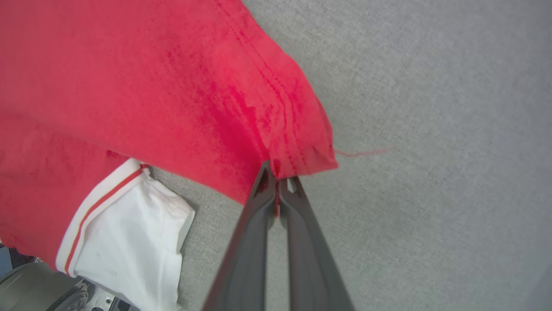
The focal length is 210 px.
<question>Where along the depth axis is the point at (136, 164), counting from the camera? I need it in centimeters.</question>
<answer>around 15.7 cm</answer>
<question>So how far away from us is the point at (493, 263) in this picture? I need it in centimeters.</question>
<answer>around 18.3 cm</answer>
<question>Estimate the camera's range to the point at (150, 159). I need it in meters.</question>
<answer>around 0.159 m</answer>
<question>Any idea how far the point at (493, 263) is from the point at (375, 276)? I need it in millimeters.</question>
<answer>around 116 mm</answer>
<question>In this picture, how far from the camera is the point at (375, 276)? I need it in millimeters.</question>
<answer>around 178 mm</answer>
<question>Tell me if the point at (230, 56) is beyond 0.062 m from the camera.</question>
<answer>yes</answer>
